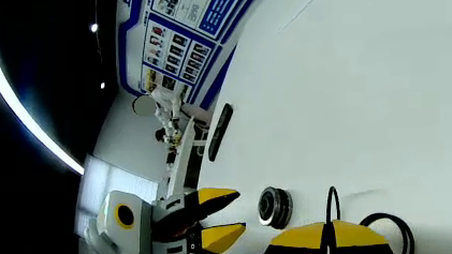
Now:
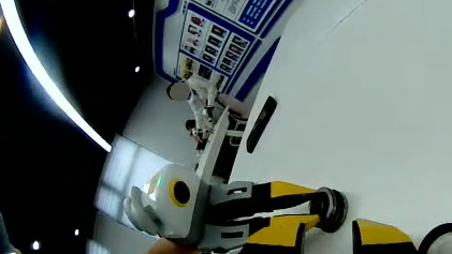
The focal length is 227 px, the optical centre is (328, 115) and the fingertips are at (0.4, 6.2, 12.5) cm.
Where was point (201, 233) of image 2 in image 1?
[151, 251]
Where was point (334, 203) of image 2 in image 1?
[278, 201]
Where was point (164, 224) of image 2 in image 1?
[119, 247]
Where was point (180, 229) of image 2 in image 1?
[132, 250]
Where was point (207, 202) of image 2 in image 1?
[151, 220]
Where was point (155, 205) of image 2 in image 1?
[107, 230]
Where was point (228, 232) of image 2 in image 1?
[172, 247]
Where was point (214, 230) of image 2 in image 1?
[160, 247]
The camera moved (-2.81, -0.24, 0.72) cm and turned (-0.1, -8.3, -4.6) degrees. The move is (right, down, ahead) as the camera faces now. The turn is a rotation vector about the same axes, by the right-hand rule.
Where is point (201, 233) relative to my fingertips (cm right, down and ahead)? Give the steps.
Match in image 1: (151, 251)
Lens distortion: too large to triangulate
Depth by eye ≈ 18.6 cm
Right of the camera ≈ -13.2 cm
Down from the camera ≈ 12.3 cm
From the fingertips = (right, down, depth) - fingertips = (-13.2, 12.3, 18.6) - (0.4, 6.2, 12.5) = (-13.6, 6.1, 6.1) cm
Would the fingertips close on that exact spot? no
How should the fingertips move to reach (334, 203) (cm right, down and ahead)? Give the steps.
Match in image 1: (278, 201)
Lens distortion: too large to triangulate
Depth by eye ≈ 19.5 cm
Right of the camera ≈ 0.6 cm
Down from the camera ≈ 8.0 cm
From the fingertips = (right, down, depth) - fingertips = (0.6, 8.0, 19.5) - (0.4, 6.2, 12.5) = (0.2, 1.8, 7.0) cm
Would the fingertips close on that exact spot? no
